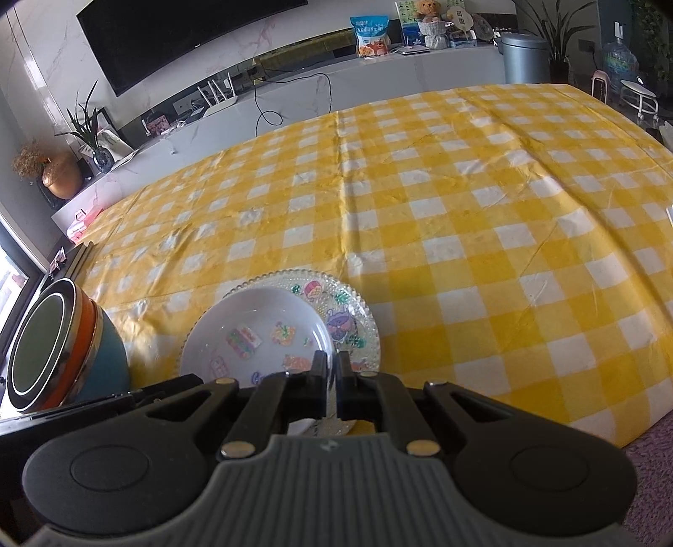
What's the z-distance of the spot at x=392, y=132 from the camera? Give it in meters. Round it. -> It's 0.39 m away.
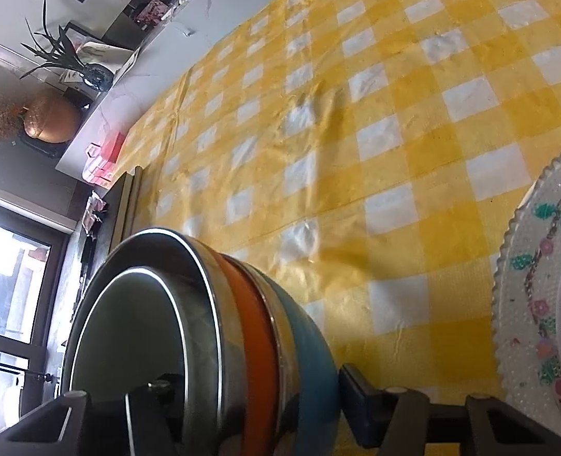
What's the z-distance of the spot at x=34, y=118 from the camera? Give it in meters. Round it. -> It's 1.79 m away.
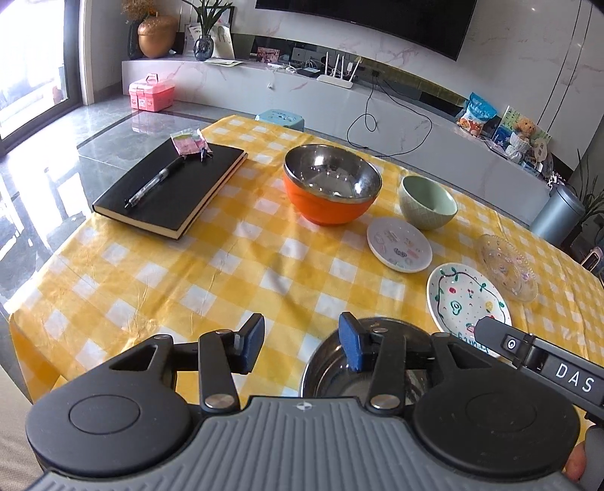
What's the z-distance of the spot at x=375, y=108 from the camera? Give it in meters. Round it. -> It's 1.32 m away.
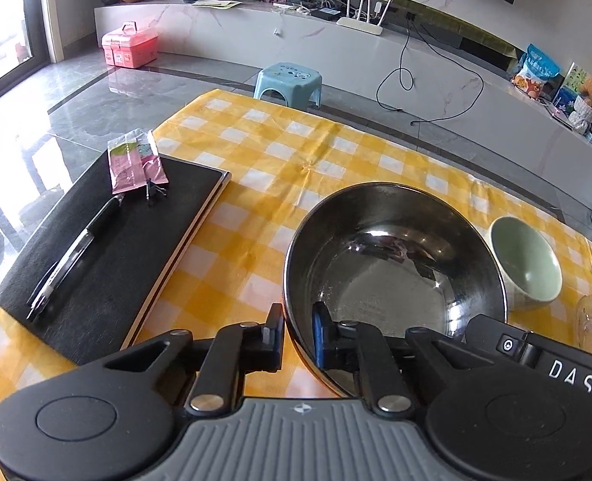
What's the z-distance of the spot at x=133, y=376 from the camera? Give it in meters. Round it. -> It's 0.07 m away.
